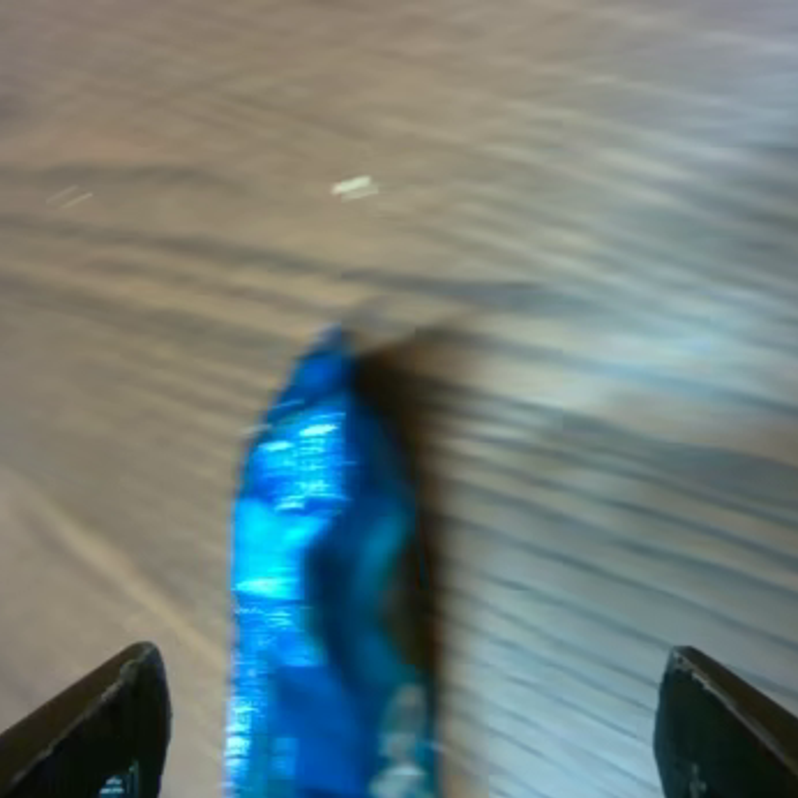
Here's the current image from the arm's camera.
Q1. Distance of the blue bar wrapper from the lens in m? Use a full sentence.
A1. The blue bar wrapper appears at a camera distance of 0.161 m.

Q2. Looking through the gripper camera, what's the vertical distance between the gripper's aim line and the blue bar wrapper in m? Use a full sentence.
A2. Measured in the wrist cam image, the blue bar wrapper's vertical distance from the end effector's aim line is 0.056 m down.

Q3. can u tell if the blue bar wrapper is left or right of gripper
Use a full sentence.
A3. Horizontally, the blue bar wrapper is offset from the gripper to the left.

